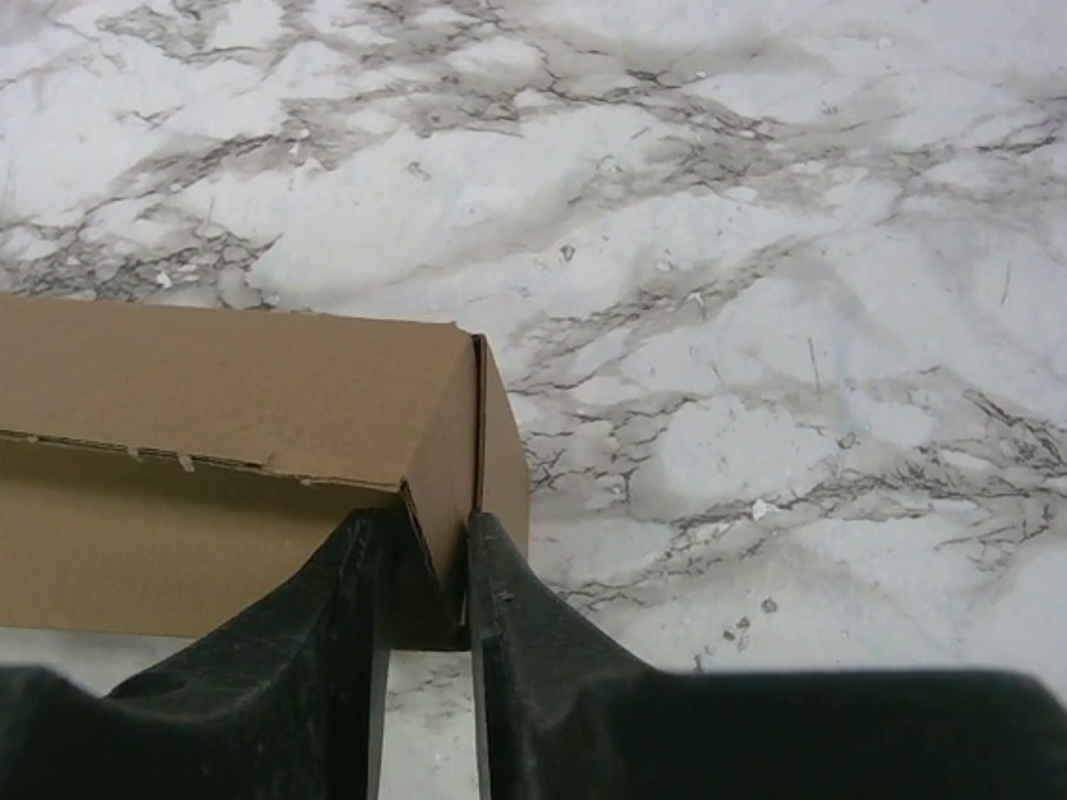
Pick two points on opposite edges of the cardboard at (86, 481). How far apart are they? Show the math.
Real size ~ 7.2 cm
Edges: (77, 628), (97, 303)
Size in pixels = sqrt((97 - 77)**2 + (628 - 303)**2) = 326 px
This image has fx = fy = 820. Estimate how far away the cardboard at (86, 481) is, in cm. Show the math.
Depth = focal length * real size / size in pixels = 820 * 7.2 / 326 = 18.1 cm
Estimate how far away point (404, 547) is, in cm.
14.7
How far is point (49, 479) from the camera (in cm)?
16.8
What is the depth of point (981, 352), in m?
0.322
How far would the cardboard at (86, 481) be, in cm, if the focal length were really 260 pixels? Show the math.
Depth = focal length * real size / size in pixels = 260 * 7.2 / 326 = 5.7 cm
